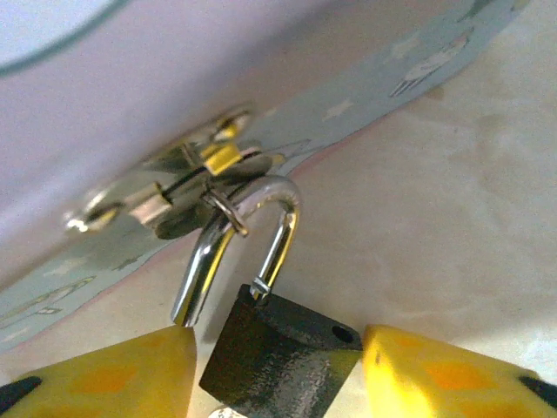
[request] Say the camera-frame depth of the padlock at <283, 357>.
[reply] 8.4 centimeters
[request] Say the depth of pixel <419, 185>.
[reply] 9.6 centimeters
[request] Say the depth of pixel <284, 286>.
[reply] 9.7 centimeters
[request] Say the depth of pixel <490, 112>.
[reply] 9.7 centimeters
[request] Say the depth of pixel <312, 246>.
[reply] 9.7 centimeters
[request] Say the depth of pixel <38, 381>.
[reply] 6.3 centimeters
